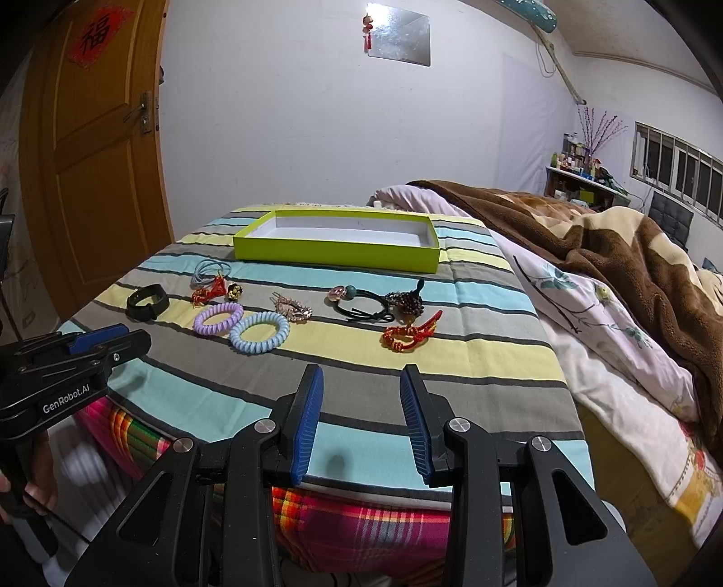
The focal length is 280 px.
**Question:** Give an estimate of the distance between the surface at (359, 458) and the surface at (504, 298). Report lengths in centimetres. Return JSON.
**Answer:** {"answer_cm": 24.2}

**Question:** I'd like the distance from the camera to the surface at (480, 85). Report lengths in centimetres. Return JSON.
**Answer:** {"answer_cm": 127.2}

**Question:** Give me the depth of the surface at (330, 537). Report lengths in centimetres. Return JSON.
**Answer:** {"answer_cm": 10.4}

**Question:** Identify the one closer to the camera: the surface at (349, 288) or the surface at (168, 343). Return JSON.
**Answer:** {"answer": "surface at (168, 343)"}

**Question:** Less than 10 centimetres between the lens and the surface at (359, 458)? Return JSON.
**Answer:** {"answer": false}

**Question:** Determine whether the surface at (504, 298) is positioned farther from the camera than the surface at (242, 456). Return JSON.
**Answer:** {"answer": true}

